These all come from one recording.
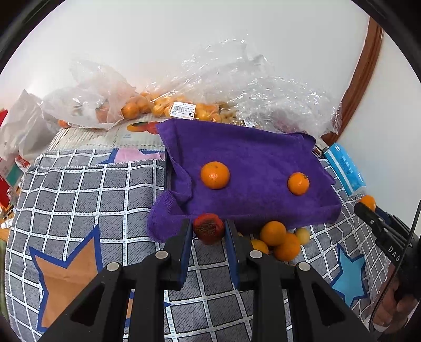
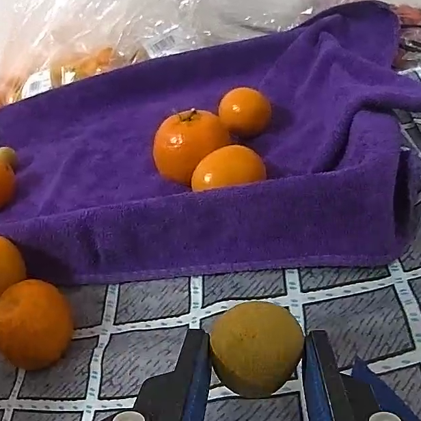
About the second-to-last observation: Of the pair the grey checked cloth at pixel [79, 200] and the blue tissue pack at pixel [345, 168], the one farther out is the blue tissue pack.
